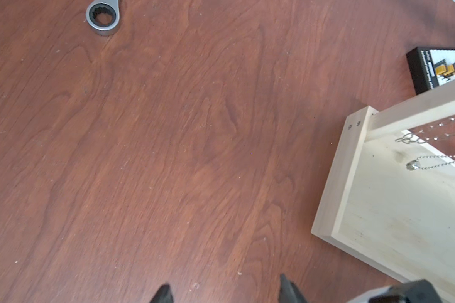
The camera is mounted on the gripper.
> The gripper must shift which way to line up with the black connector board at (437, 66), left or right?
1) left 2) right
2
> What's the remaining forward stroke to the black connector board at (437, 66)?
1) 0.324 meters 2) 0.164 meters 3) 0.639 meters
1
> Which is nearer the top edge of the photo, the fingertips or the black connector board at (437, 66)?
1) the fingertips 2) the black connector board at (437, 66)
2
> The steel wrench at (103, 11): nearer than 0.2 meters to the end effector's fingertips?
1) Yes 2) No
2
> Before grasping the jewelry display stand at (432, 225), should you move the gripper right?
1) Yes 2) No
1
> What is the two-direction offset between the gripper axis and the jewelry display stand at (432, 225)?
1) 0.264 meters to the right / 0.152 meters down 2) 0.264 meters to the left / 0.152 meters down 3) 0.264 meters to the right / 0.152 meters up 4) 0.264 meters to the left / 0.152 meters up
1
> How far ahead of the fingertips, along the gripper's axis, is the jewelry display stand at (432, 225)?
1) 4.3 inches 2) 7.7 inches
2
